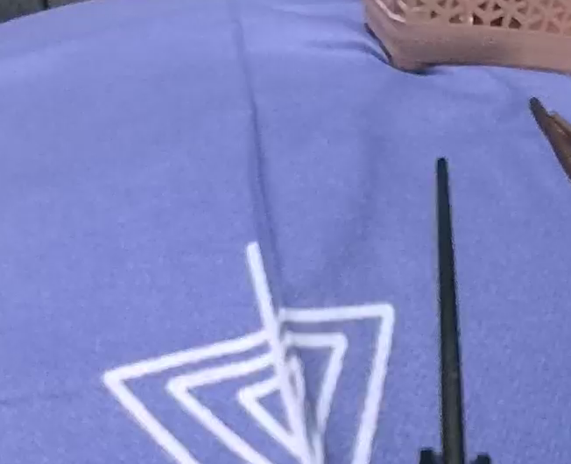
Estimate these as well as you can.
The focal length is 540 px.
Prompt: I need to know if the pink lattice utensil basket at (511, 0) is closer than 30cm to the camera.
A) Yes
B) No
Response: A

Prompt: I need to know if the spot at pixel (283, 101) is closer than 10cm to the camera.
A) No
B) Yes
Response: A

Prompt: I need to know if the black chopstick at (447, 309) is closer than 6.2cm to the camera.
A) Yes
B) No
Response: B

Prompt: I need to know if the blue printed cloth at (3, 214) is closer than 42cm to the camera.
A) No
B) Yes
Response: B

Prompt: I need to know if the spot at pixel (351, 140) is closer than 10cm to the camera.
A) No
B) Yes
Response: A

